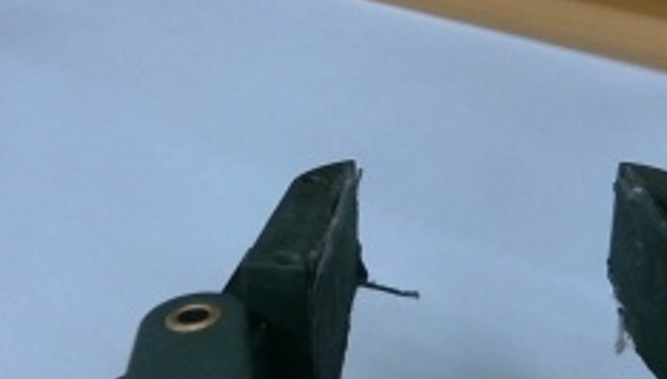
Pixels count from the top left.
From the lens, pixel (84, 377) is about 18 centimetres away.
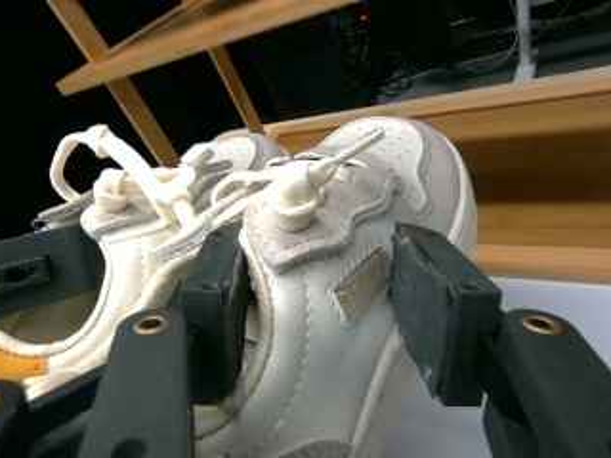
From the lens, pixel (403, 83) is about 207 centimetres away.
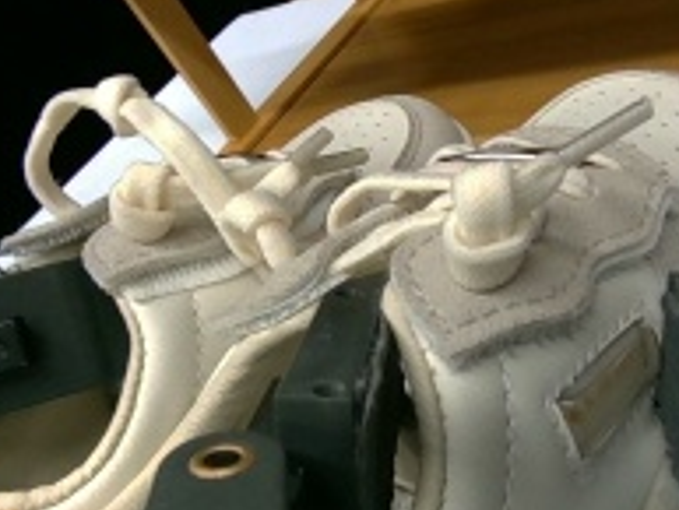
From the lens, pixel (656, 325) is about 10 centimetres away.
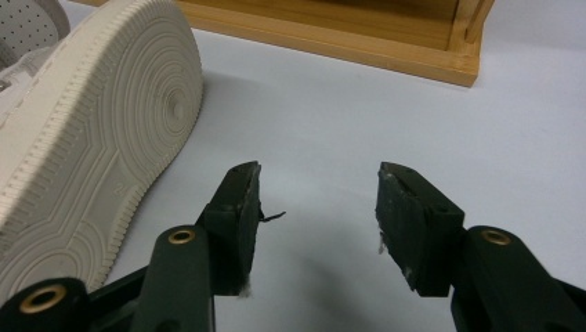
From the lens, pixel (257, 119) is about 18 centimetres away.
